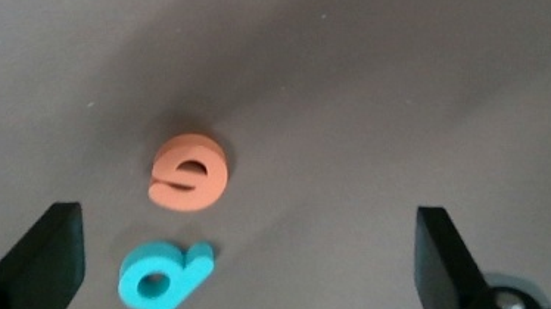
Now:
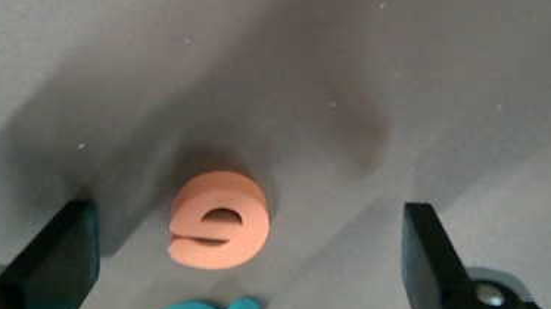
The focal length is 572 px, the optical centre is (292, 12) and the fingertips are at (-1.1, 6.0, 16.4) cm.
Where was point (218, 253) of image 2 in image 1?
[186, 198]
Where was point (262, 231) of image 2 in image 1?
[222, 184]
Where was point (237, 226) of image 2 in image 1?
[202, 176]
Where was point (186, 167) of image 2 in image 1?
[169, 125]
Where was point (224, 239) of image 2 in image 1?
[192, 186]
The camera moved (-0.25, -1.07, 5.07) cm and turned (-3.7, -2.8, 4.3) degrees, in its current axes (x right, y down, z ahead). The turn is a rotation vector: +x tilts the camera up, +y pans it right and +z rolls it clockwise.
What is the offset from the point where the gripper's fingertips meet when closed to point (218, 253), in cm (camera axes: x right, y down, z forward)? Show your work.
In image 1: (186, 198)
Lens distortion: small
Without the rotation = (186, 198) rotated by (3.7, 2.8, -4.3) degrees = (229, 163)
Disparity in y = 163 - 253 = -90 px
Pixels from centre = 163 - 12 = 151 px
Depth = (focal length * move down - pixels from centre * move ahead) / disparity = (572 * (-1.07) - 151 * 5.07) / (-90) = (-612.04 - 765.57) / (-90) = -1377.61 / (-90) = 15.3 cm
Right of the camera = (x - centre x) * depth / focal length = (218 - 292) * 15.3 / 572 = -2.0 cm
Down from the camera = (y - centre y) * depth / focal length = (253 - 12) * 15.3 / 572 = 6.4 cm
From the fingertips = (right, down, depth) - fingertips = (-2.0, 6.4, 15.3) - (-1.1, 6.0, 16.4) = (-0.9, 0.4, -1.1) cm
Would closing now pinch that exact spot? yes
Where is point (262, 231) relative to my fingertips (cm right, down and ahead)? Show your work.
In image 1: (222, 184)
Lens distortion: small
Without the rotation = (222, 184) rotated by (3.7, 2.8, -4.3) degrees = (263, 147)
Disparity in y = 147 - 231 = -84 px
Pixels from centre = 147 - 12 = 135 px
Depth = (focal length * move down - pixels from centre * move ahead) / disparity = (572 * (-1.07) - 135 * 5.07) / (-84) = (-612.04 - 684.45) / (-84) = -1296.49 / (-84) = 15.4 cm
Right of the camera = (x - centre x) * depth / focal length = (262 - 292) * 15.4 / 572 = -0.8 cm
Down from the camera = (y - centre y) * depth / focal length = (231 - 12) * 15.4 / 572 = 5.9 cm
From the fingertips = (right, down, depth) - fingertips = (-0.8, 5.9, 15.4) - (-1.1, 6.0, 16.4) = (0.3, -0.1, -1.0) cm
Would closing now pinch that exact spot? yes
